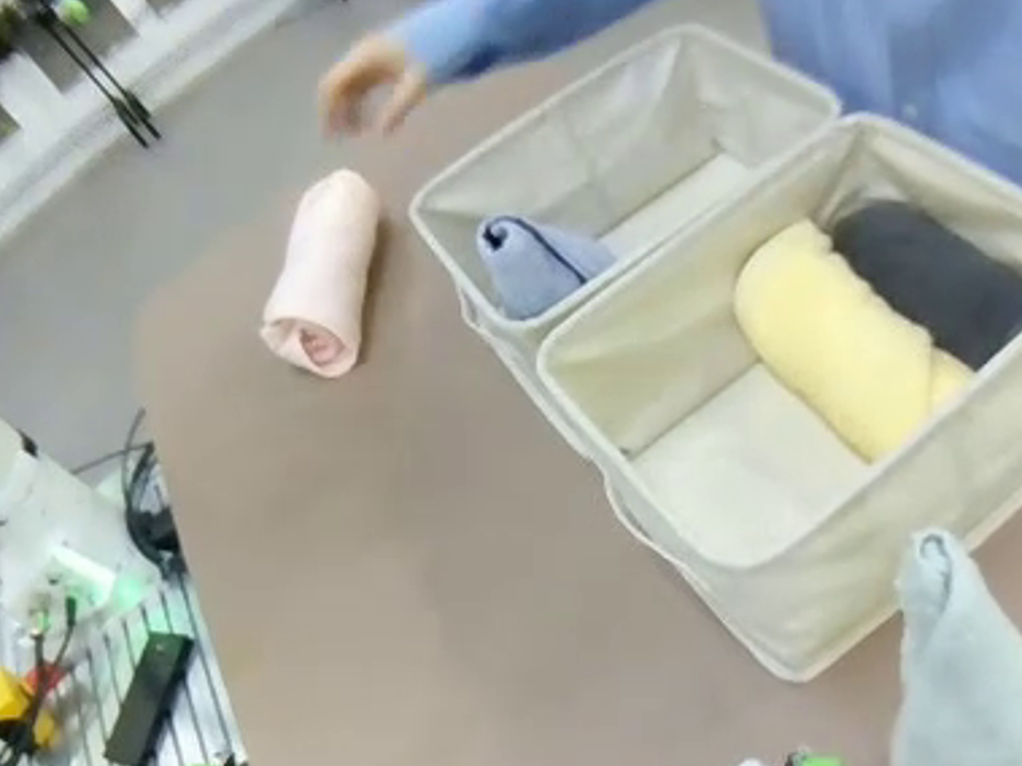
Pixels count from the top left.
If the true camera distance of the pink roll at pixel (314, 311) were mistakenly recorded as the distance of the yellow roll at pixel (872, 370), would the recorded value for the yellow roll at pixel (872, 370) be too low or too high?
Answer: Too high
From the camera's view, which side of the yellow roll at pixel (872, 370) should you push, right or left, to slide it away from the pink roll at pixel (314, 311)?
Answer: Left
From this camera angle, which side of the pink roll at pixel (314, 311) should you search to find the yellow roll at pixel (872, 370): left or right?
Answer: Right
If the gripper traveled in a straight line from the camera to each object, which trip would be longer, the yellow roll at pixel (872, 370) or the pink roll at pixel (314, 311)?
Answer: The pink roll
